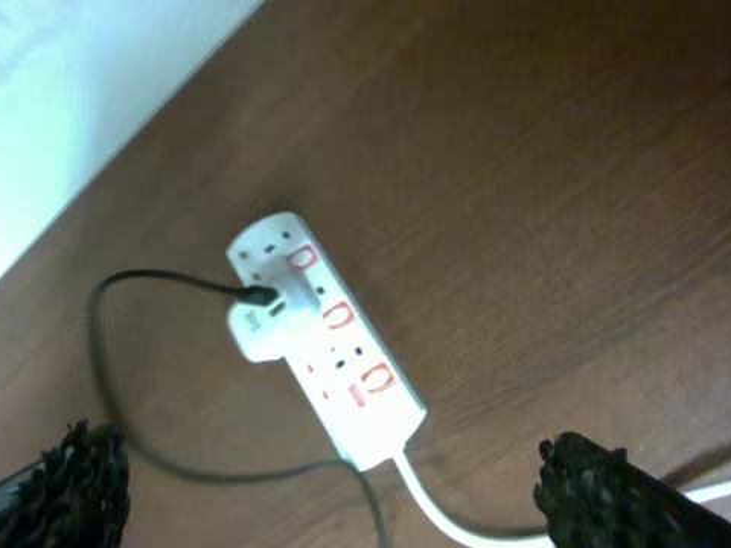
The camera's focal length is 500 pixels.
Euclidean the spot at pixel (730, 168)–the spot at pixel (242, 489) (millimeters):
416
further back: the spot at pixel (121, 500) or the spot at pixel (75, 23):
spot at pixel (75, 23)
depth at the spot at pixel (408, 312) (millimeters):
373
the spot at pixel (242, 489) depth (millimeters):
400
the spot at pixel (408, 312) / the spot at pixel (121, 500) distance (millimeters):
295
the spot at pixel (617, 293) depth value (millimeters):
327
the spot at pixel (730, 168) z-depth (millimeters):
315
